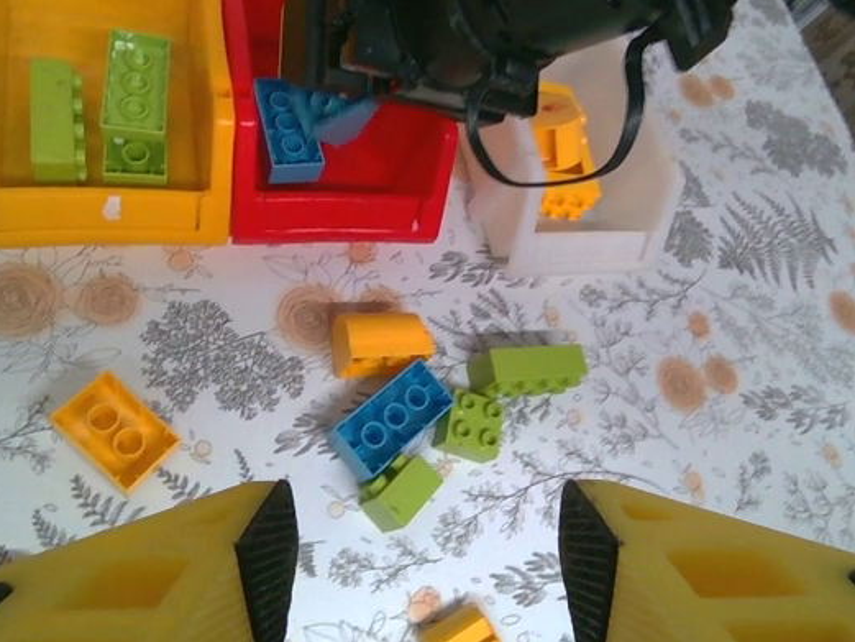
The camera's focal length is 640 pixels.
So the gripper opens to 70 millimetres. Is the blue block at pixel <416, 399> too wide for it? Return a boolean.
false

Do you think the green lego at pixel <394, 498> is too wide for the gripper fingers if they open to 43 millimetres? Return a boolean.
false

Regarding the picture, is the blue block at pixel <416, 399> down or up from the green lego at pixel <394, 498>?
up

